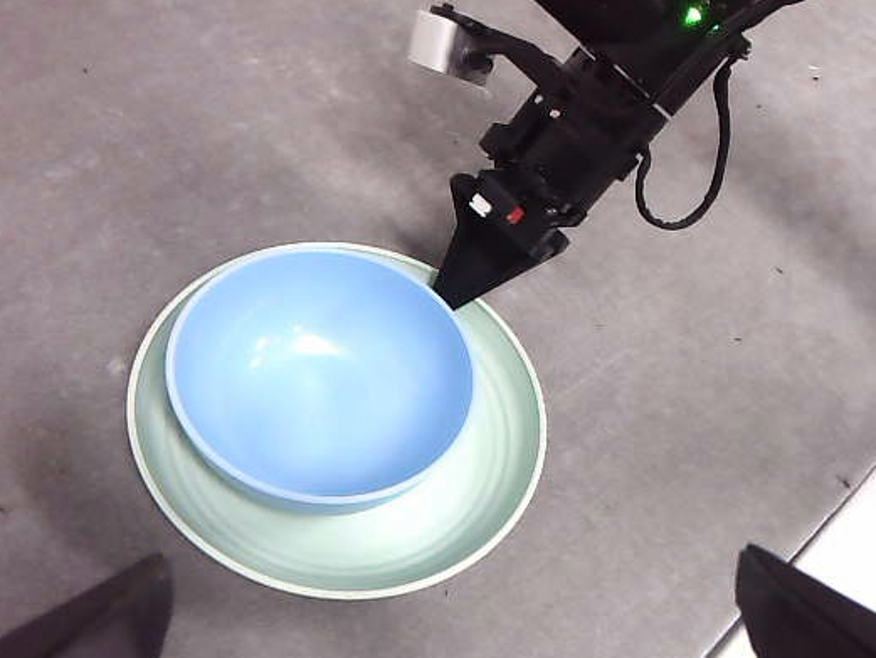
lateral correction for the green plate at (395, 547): Left 3 centimeters.
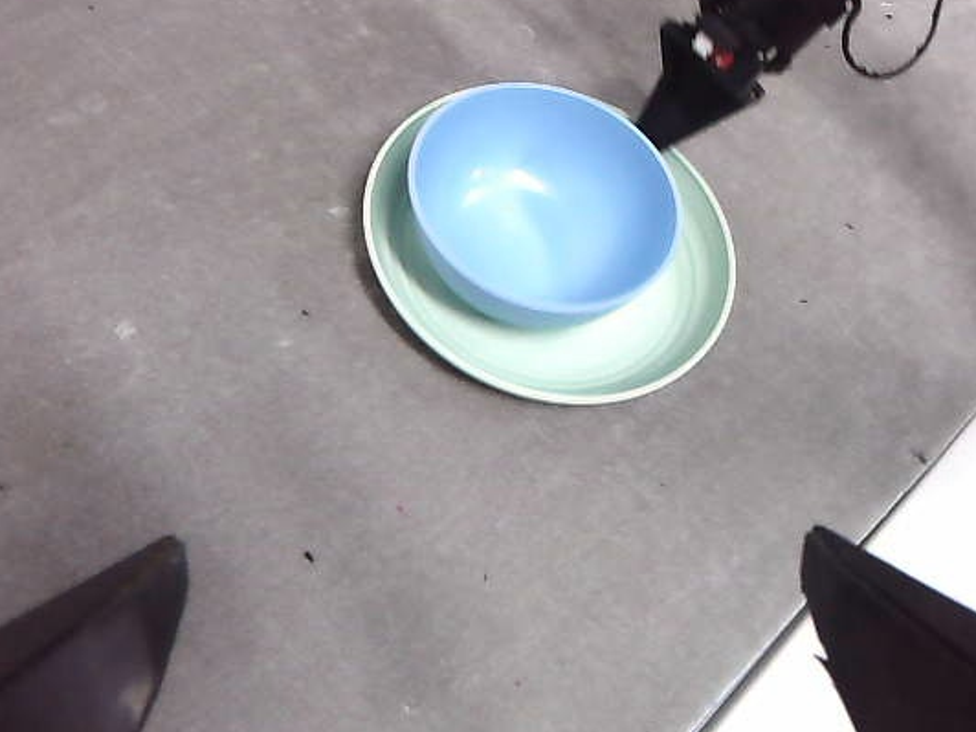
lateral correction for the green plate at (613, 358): Right 6 centimeters.
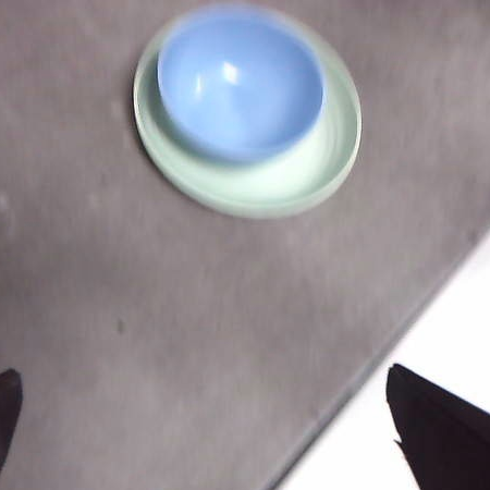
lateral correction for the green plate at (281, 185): Right 6 centimeters.
